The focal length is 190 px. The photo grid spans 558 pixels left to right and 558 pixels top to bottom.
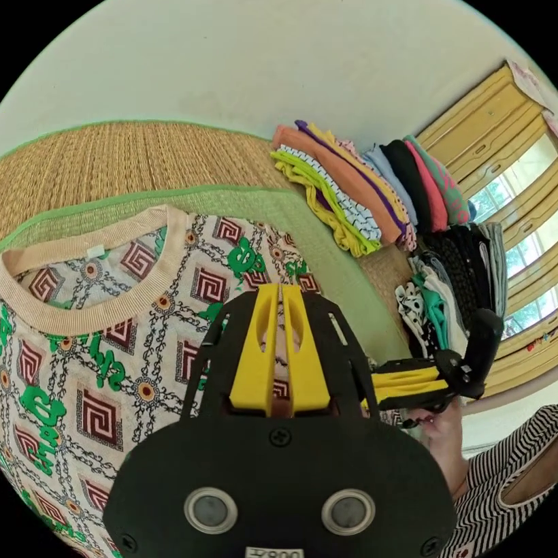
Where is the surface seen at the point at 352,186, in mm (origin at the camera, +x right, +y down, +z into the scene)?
(170, -220, 405)

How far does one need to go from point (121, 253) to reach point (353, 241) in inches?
16.16

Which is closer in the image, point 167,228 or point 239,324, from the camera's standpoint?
point 239,324

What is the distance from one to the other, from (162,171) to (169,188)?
0.047 meters

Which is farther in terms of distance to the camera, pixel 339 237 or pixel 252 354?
pixel 339 237

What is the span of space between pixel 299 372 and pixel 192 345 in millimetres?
140

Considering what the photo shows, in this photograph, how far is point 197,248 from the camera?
22.6 cm

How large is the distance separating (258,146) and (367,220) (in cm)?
38.2

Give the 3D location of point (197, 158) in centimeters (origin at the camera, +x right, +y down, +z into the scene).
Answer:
(-16.2, -24.2, 32.3)

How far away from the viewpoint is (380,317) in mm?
372

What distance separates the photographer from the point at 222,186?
1.043ft

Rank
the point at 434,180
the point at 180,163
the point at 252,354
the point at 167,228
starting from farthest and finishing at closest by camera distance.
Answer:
the point at 434,180
the point at 180,163
the point at 167,228
the point at 252,354

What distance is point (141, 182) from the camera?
0.230 metres

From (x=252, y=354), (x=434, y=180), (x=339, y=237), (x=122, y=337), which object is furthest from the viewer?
(x=434, y=180)

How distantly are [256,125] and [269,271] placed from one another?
50.5cm

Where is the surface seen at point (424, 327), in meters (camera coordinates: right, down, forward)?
(0.375, 0.118, 0.400)

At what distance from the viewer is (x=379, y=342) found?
0.326 metres

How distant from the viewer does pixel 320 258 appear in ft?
1.165

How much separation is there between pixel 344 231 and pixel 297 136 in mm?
310

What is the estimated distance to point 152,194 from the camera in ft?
0.748

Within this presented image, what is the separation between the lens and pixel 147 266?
7.19 inches

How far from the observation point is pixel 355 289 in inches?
14.44

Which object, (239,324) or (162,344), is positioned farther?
(162,344)
